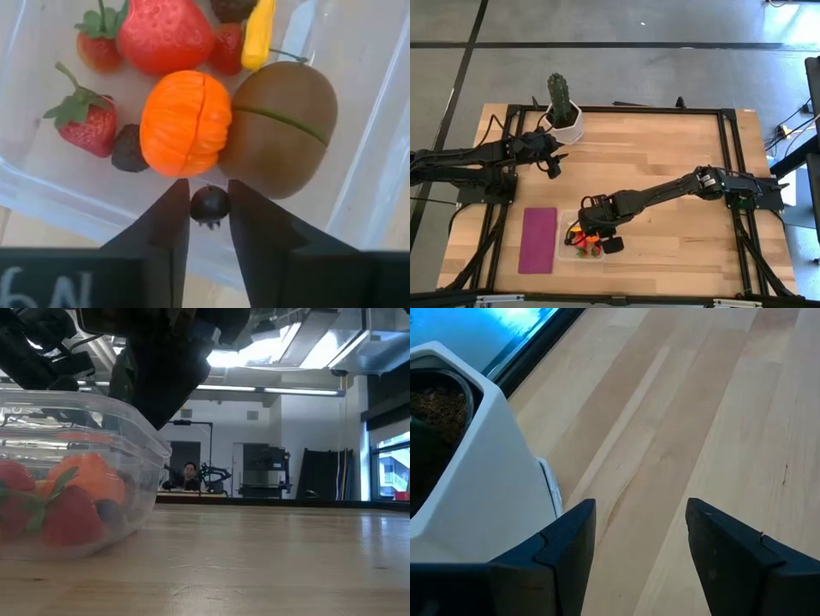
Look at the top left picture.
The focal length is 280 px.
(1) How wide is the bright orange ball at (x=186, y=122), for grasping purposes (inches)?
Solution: Probably around 1.6 in.
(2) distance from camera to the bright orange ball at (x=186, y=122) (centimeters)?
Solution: It's roughly 12.3 cm from the lens.
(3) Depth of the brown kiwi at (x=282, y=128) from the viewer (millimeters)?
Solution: About 122 mm.
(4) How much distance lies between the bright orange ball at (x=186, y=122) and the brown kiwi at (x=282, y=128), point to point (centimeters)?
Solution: The distance is about 4.3 cm.
